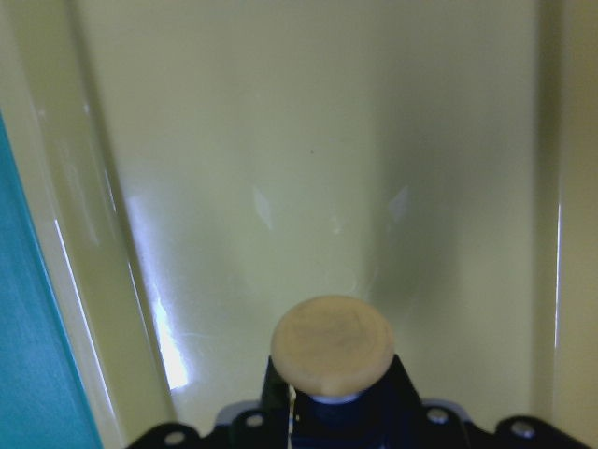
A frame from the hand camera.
Query: Pixel (x=463, y=379) is how far from pixel (x=396, y=132)? (Unit: m) Format: JSON
Result: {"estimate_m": 0.139}
Query: which one is more distant pixel (x=332, y=319) or pixel (x=463, y=379)
Format: JSON
Result: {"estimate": "pixel (x=463, y=379)"}
Query: Give the depth of pixel (x=391, y=56) relative to the camera. (Unit: m) Format: JSON
Result: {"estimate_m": 0.193}
Query: Please tell me the depth of pixel (x=378, y=317) as seen from the camera. (Unit: m) Format: JSON
Result: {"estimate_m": 0.141}
Query: Checking: how far is pixel (x=396, y=132) from my camera right now? (Unit: m) Format: JSON
Result: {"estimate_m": 0.202}
Query: distance from camera to pixel (x=261, y=100)? (Unit: m) Format: JSON
Result: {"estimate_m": 0.201}
